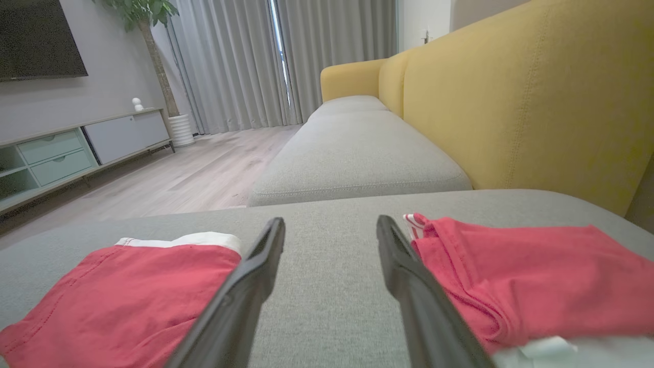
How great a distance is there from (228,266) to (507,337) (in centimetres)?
23.4

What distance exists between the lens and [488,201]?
38.5 cm

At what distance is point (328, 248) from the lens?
30.0 centimetres

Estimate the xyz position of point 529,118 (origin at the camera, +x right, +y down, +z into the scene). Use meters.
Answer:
(0.379, -0.163, 0.463)

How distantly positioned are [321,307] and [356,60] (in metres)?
3.597

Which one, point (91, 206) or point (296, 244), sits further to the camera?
point (91, 206)

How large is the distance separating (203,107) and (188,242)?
13.111 ft

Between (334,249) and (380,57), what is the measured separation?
139.41 inches

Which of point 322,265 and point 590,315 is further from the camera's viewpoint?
point 322,265

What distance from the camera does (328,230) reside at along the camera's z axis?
0.336 meters

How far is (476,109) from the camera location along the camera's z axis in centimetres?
59.6

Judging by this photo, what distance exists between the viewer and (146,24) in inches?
103.04

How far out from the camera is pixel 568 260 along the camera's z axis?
201 mm

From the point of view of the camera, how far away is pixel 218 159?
2.327 m

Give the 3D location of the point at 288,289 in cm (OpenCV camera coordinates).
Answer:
(-3.8, 8.3, 24.6)

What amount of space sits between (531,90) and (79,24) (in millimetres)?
3397

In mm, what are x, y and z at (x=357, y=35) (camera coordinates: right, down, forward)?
(371, -2110, 3104)

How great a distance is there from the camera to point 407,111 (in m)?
1.354

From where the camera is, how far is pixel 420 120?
3.639 feet

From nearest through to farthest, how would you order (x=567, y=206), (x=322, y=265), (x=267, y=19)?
(x=322, y=265)
(x=567, y=206)
(x=267, y=19)

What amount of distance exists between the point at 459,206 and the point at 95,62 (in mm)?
3331

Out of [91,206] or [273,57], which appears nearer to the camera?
[91,206]

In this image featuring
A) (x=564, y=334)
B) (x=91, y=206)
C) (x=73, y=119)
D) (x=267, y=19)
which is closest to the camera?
(x=564, y=334)
